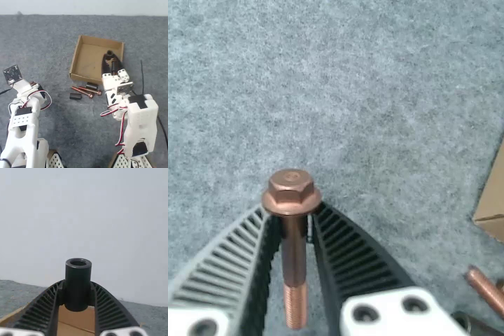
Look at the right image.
Who is nearer to the camera, the spot at 222,25 or the copper hex-head bolt located at 293,241?
the copper hex-head bolt located at 293,241
What distance separates the spot at 367,93 from the camera?
196 millimeters
How far away does the spot at 472,248 sit from the point where this was shot?
181 millimeters
distance from camera to the spot at 379,31?
211 millimeters
Estimate the camera's range to the spot at 323,75.
192 millimeters
Estimate how far the spot at 323,75 lies from the copper hex-head bolt located at 293,241 in the physical scene.
114 millimeters
